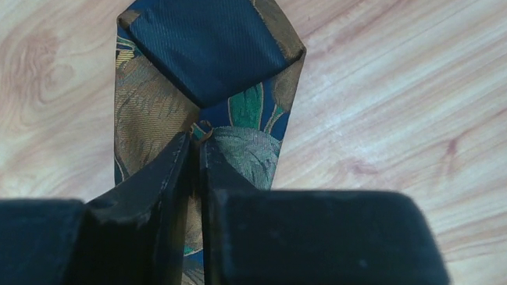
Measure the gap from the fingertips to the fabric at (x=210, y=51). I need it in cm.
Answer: 4.0 centimetres
